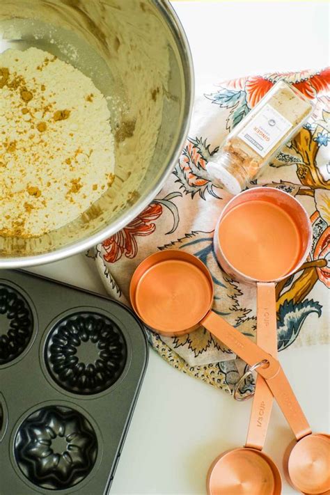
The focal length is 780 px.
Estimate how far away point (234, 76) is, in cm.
76.3
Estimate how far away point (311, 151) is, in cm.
72.8
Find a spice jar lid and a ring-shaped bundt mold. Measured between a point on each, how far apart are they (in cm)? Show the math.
Spice jar lid: at (223, 175), depth ≈ 69.9 cm
Ring-shaped bundt mold: at (85, 353), depth ≈ 71.9 cm
Offset in the image plane ≈ 20.6 cm
Depth offset = 71.9 - 69.9 = 2.0 cm
Straight-line distance = √(offset in the image plane² + depth offset²) = √(20.6² + 2.0²) = 20.7 cm
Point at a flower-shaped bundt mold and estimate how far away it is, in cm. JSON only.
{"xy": [56, 448], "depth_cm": 70.9}
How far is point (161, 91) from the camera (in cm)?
66.9
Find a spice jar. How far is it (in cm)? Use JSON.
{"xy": [259, 136], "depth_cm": 69.4}
